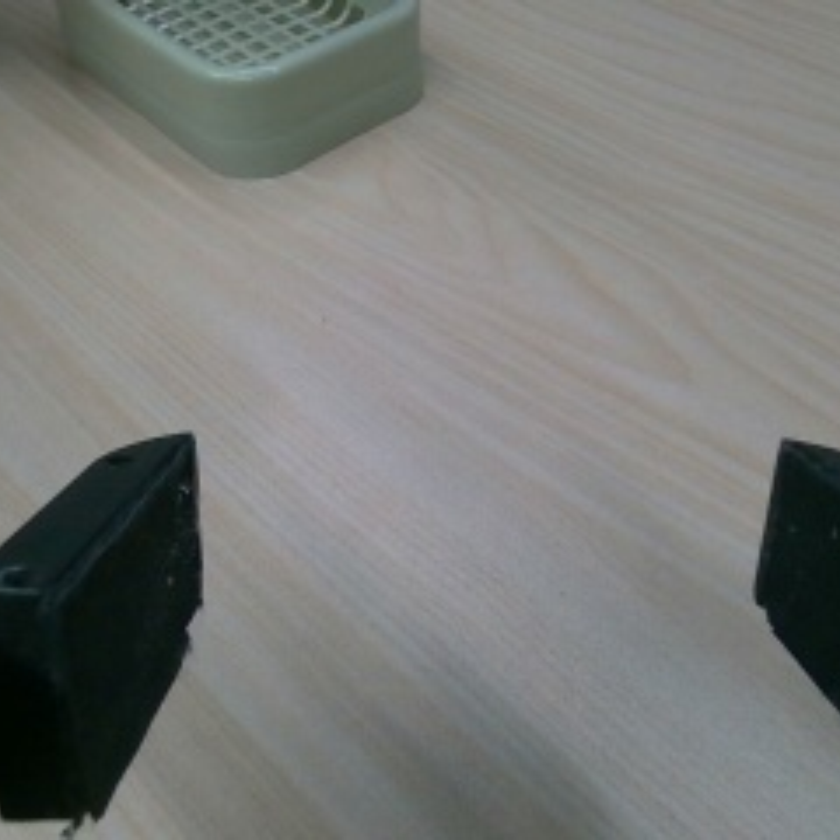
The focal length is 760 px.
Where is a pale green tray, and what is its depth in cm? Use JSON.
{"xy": [264, 78], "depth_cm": 21.7}
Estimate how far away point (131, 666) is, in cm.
7.5
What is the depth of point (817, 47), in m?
0.276
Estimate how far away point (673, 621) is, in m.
0.153
